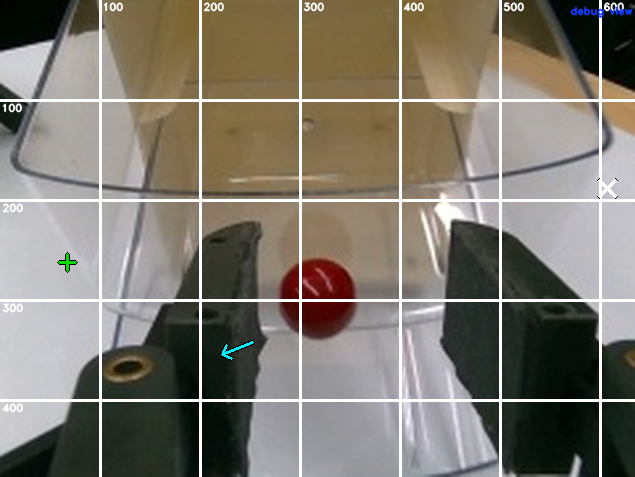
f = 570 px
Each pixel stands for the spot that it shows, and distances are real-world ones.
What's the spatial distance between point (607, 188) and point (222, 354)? about 13.1 in
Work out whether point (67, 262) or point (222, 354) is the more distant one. point (67, 262)
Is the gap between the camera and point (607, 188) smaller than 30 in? yes
